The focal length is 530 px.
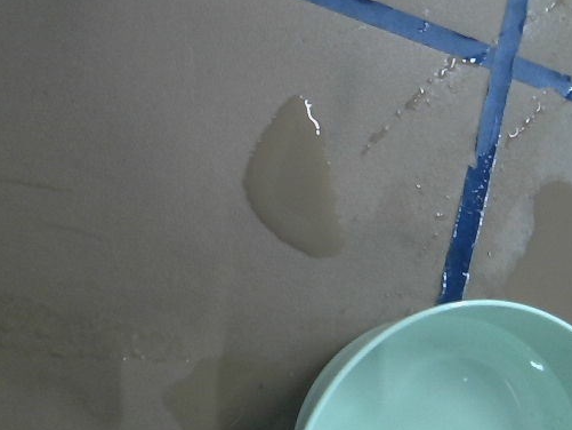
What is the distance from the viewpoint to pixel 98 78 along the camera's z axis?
18.4cm

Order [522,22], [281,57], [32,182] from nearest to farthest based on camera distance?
[32,182] < [281,57] < [522,22]

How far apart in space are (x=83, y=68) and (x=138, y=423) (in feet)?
0.40

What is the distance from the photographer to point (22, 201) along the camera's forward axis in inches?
6.91

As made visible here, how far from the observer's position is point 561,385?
0.599 ft

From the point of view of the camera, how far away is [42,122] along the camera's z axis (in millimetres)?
179

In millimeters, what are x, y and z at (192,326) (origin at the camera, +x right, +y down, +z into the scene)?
(-32, 39, 184)

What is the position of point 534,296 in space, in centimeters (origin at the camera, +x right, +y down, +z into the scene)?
(9.9, 3.3, 21.2)

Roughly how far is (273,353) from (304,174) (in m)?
0.07

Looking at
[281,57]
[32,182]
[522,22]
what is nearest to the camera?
[32,182]

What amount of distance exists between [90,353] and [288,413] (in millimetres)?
71

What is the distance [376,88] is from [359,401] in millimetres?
115

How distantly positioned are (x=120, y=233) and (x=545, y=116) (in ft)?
0.57

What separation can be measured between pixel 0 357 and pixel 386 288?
13.4 cm

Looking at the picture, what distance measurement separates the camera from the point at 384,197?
7.94 inches

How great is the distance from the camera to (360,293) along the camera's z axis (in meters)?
0.20

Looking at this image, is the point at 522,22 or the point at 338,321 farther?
the point at 522,22

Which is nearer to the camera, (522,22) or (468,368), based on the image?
(468,368)

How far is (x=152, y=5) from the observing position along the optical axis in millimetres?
189

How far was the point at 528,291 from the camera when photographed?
0.694 ft

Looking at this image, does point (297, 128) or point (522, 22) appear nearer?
point (297, 128)

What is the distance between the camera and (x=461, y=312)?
0.17m

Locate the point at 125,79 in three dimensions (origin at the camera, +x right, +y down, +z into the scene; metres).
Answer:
(-0.056, -0.047, 0.185)
